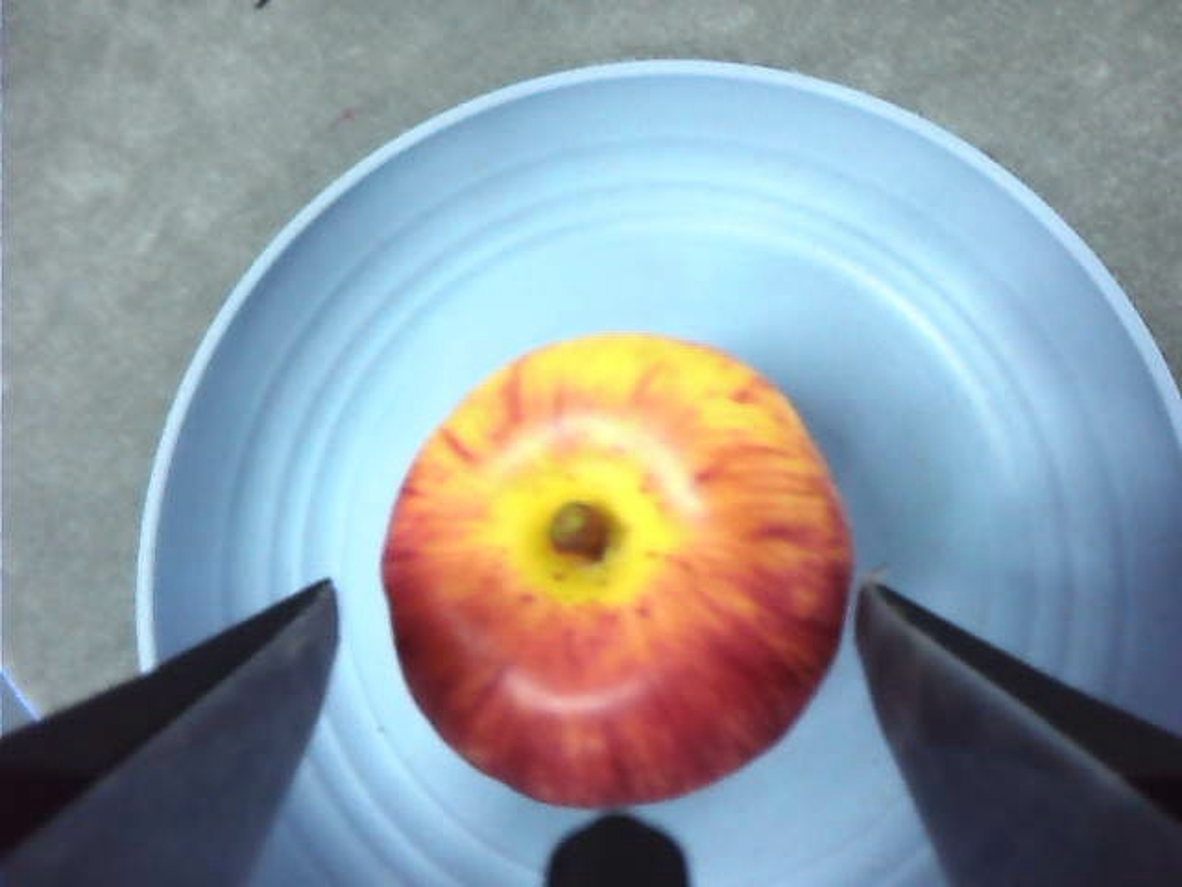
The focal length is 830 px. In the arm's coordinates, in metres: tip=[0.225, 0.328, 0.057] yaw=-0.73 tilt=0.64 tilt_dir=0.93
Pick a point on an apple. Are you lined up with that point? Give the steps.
Apple: pixel (619, 564)
Going straight down, the gripper lands at: (604, 601)
Offset right in the picture ≈ 0.004 m
Offset up in the picture ≈ 0.002 m
Picture right, in the arm's axes = (cos(yaw), sin(yaw)) = (cos(-0.73), sin(-0.73)) = (0.745, -0.667)
Picture up, in the arm's axes = (-sin(yaw), cos(yaw)) = (0.667, 0.745)
Move = offset right × picture right + offset up × picture up = 0.004 × (0.745, -0.667) + 0.002 × (0.667, 0.745) = (0.004, -0.001) m
Goal = tip + move = (0.225, 0.328) + (0.004, -0.001) = (0.229, 0.327) m
Distance to move = √(0.004² + (-0.001)²) = 0.004 m
Lined up (within 0.02 m)? 0.004 < 0.02, so yes
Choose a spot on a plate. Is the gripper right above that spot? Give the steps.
Plate: pixel (963, 315)
Going straight down, the gripper lands at: (604, 601)
Offset right in the picture ≈ 0.073 m
Offset up in the picture ≈ 0.061 m
Picture right, in the arm's axes = (cos(yaw), sin(yaw)) = (cos(-0.73), sin(-0.73)) = (0.745, -0.667)
Picture up, in the arm's axes = (-sin(yaw), cos(yaw)) = (0.667, 0.745)
Move = offset right × picture right + offset up × picture up = 0.073 × (0.745, -0.667) + 0.061 × (0.667, 0.745) = (0.095, -0.003) m
Goal = tip + move = (0.225, 0.328) + (0.095, -0.003) = (0.320, 0.325) m
Distance to move = √(0.095² + (-0.003)²) = 0.095 m
Lined up (within 0.02 m)? 0.095 ≥ 0.02, so no
